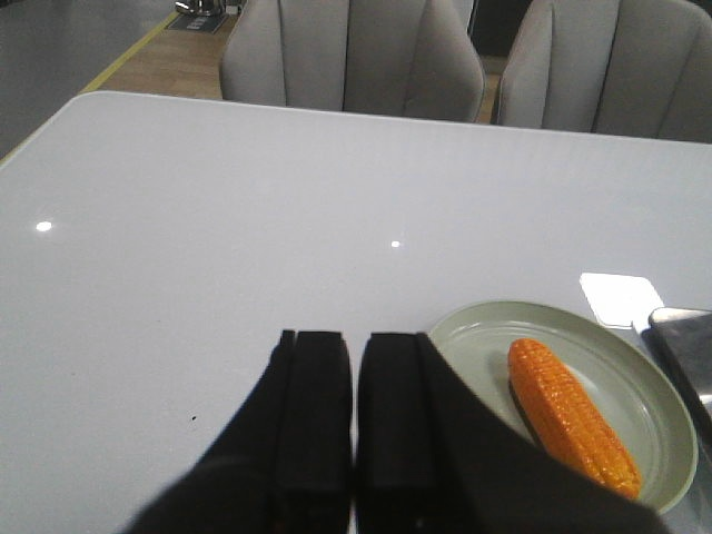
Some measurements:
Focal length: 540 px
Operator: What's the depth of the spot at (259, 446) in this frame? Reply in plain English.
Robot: From the viewpoint of this photo, the spot at (259, 446) is 76 mm away.
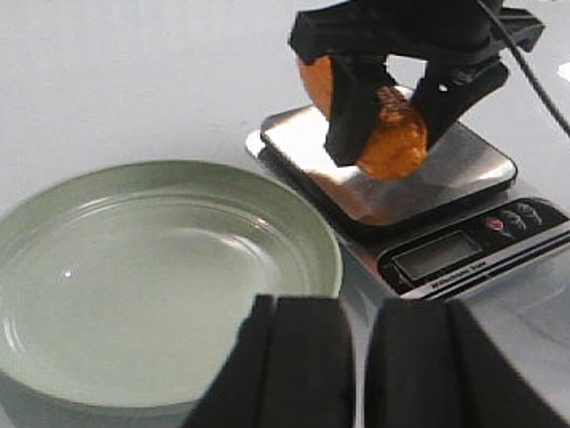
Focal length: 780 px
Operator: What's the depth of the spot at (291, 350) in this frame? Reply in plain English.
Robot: From the viewpoint of this photo, the spot at (291, 350) is 97 mm away.
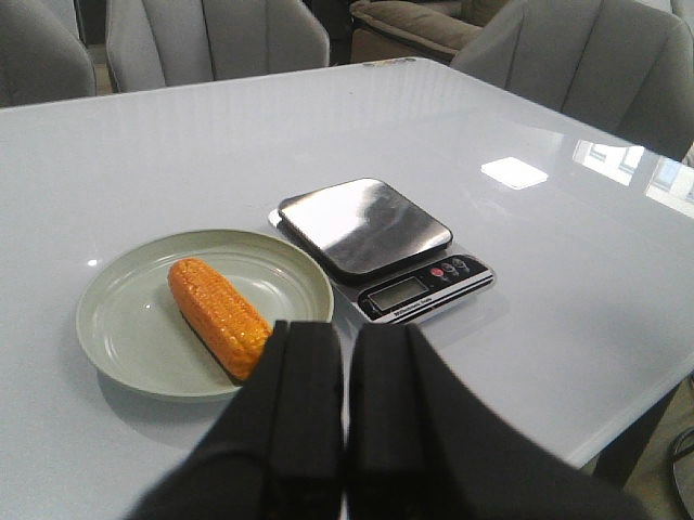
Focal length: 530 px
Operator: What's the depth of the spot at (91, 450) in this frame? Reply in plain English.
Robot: From the viewpoint of this photo, the spot at (91, 450) is 345 mm away.
